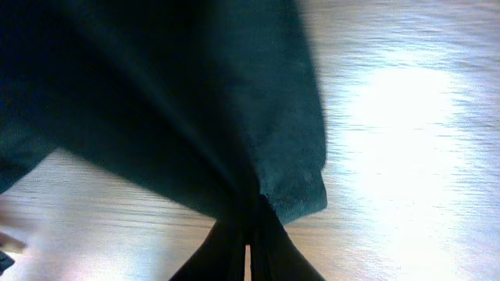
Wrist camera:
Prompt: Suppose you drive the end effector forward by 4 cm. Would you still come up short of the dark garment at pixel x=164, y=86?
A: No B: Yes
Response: A: No

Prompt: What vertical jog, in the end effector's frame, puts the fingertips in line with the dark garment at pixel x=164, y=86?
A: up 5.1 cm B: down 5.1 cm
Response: A: up 5.1 cm

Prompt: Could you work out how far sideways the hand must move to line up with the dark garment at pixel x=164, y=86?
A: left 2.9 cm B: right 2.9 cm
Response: A: left 2.9 cm

